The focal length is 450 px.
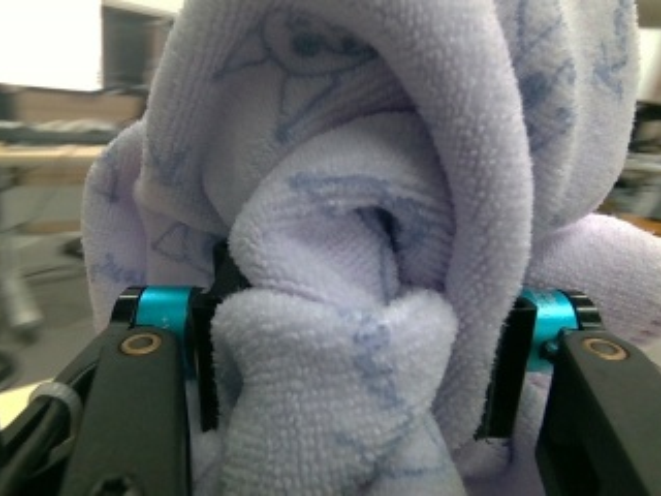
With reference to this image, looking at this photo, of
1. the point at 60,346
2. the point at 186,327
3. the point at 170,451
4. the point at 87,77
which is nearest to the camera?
the point at 170,451

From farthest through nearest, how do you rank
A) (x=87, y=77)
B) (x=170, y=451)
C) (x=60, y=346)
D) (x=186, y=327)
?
(x=87, y=77), (x=60, y=346), (x=186, y=327), (x=170, y=451)

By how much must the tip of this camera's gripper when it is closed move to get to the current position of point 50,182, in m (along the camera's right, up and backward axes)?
(-1.068, 0.256, -1.517)

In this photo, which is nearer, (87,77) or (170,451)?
(170,451)

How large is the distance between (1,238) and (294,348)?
78.47 inches

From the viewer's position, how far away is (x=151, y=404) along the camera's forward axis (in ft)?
0.19

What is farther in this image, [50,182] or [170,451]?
[50,182]

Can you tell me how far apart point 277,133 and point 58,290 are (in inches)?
79.52

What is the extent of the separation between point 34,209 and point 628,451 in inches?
76.17

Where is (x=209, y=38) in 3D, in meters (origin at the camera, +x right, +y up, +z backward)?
(-0.018, 0.032, -0.067)

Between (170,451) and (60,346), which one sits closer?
(170,451)

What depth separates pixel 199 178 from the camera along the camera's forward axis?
0.08m

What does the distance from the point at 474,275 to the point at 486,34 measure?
0.106 ft

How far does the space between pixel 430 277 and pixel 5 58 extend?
6.528 ft

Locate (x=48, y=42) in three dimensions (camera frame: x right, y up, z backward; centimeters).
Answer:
(-101.8, 74.3, -154.0)

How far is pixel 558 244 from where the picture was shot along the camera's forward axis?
9.7 cm

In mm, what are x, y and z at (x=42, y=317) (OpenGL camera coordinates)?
(-1054, -254, -1563)

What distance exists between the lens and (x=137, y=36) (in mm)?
1638

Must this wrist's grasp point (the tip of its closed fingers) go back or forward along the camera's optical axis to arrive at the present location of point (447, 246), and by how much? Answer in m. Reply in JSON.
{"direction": "back", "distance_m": 0.047}

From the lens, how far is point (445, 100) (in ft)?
0.20

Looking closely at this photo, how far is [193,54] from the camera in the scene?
68 mm

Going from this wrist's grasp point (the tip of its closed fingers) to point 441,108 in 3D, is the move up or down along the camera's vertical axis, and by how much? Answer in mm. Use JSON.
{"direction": "up", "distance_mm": 26}

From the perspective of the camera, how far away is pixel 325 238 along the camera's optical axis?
0.06 metres

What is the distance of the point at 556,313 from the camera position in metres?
0.09

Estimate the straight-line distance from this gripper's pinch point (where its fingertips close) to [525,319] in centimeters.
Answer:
4.6

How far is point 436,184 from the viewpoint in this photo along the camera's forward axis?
0.06 meters
